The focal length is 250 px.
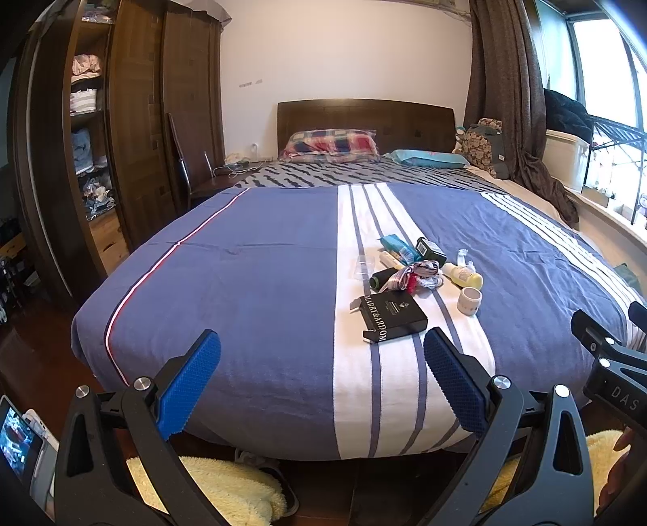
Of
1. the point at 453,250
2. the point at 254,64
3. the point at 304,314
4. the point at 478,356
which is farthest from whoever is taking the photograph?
the point at 254,64

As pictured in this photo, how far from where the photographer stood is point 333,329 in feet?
1.02

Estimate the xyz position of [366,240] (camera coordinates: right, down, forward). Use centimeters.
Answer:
(9.3, -4.5, 53.8)

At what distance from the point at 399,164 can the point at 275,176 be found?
0.81 m

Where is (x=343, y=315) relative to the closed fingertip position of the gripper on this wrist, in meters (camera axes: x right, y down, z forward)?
(0.026, 0.039, 0.201)

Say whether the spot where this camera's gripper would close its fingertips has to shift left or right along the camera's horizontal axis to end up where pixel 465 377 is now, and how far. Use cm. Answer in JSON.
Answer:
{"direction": "right", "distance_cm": 5.0}

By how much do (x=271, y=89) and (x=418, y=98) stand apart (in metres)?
1.25

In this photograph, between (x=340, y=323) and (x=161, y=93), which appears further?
(x=161, y=93)

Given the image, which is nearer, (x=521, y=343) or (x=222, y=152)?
(x=521, y=343)

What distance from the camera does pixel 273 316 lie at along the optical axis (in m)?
0.34

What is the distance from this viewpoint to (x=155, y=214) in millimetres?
1305

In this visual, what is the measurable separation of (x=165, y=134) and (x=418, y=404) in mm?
1815

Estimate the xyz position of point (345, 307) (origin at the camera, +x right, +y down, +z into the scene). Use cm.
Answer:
(2.9, 6.6, 34.6)

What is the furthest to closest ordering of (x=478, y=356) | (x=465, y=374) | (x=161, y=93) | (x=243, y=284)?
1. (x=161, y=93)
2. (x=243, y=284)
3. (x=478, y=356)
4. (x=465, y=374)

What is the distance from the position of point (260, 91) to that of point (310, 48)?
22.96 inches

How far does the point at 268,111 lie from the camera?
6.022 ft

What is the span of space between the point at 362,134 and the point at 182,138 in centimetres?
125.6

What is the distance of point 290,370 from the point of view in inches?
10.39

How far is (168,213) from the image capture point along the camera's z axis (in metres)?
1.43

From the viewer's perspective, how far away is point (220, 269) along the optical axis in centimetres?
45.0

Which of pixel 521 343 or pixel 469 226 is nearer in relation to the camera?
pixel 521 343

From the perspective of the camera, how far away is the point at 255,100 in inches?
70.53

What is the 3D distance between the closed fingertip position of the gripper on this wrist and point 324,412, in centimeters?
17.7

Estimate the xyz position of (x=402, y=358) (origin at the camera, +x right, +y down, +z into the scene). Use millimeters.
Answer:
(89, 113, 261)

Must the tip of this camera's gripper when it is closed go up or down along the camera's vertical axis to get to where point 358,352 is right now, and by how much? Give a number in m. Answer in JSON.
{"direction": "down", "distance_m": 0.072}

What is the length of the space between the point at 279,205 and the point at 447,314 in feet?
2.04

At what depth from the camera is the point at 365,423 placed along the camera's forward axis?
24.0cm
